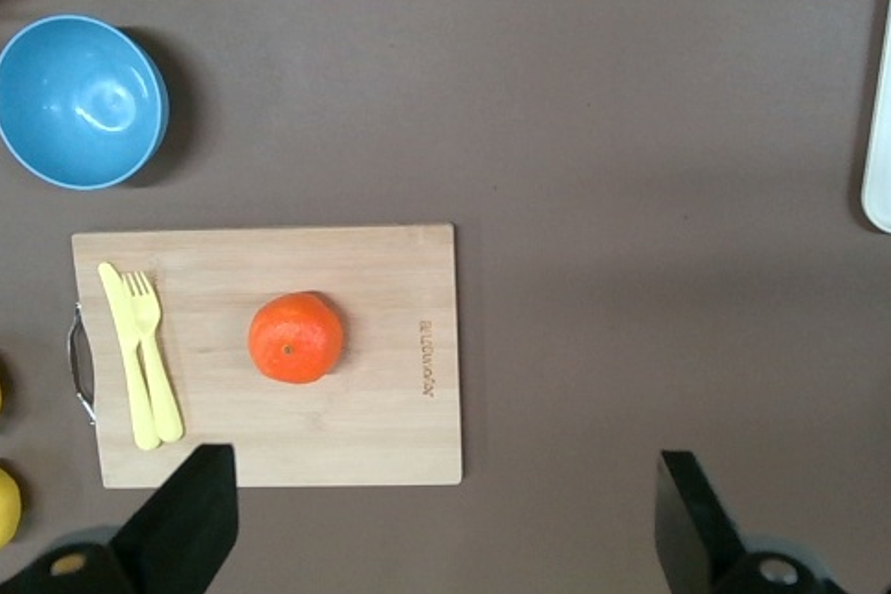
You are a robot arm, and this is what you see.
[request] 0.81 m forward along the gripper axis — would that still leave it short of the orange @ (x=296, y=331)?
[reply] No.
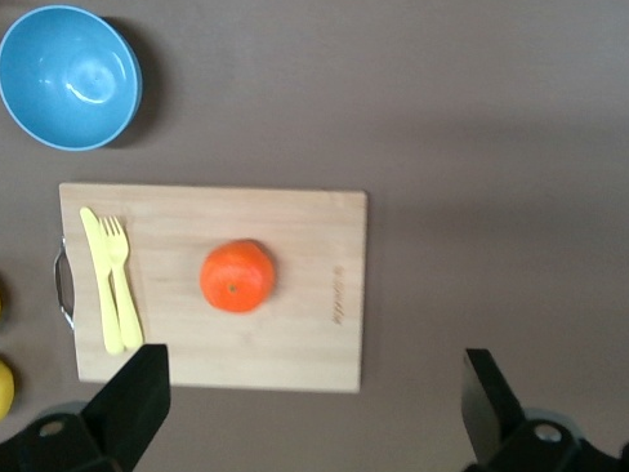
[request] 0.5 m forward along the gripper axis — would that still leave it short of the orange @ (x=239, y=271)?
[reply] No.
